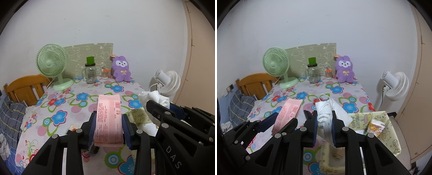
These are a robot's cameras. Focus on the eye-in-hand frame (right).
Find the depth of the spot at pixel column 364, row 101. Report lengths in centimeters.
40.5 cm
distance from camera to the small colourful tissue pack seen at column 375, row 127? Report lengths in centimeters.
19.2 cm
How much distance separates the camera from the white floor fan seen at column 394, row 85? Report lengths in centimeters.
51.1 cm
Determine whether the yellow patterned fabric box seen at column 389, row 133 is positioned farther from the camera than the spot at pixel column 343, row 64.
nope
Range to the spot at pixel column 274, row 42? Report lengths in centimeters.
55.3 cm
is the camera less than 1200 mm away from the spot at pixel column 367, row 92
yep
